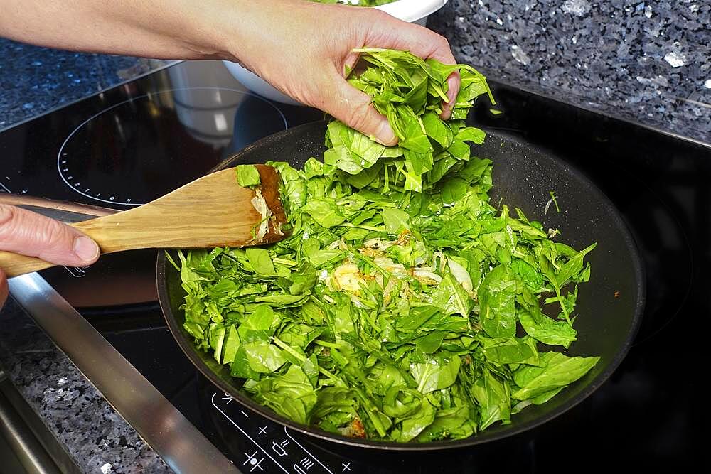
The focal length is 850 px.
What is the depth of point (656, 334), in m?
0.488
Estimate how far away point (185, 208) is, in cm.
51.4
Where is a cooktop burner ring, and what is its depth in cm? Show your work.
Position in the image: (125, 200)
Opposite edges: (61, 176), (253, 93)
Size in the image = √((253 - 61)² + (176 - 93)²) = 209 px
Real size ≈ 15.1 cm
Distance from the camera = focal length · real size / size in the image = 850 · 15.1 / 209 = 61.4 cm
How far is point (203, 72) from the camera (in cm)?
74.2
